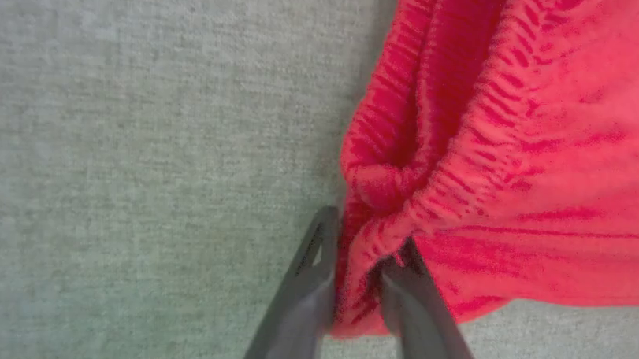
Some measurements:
[INFO] Distance (the spot at pixel column 163, row 315, the spot at pixel column 165, row 279) (mm): 10
[INFO] measured depth of the spot at pixel column 165, row 201 (mm): 102
[INFO] depth reading for the spot at pixel column 163, row 315 (mm): 105
[INFO] the spot at pixel column 165, row 279 depth (from camera) (mm): 104
[INFO] range to the spot at pixel column 352, row 52 (mm): 109
[INFO] 3D distance between the spot at pixel column 165, row 201 and the spot at pixel column 352, row 52 (mm): 64
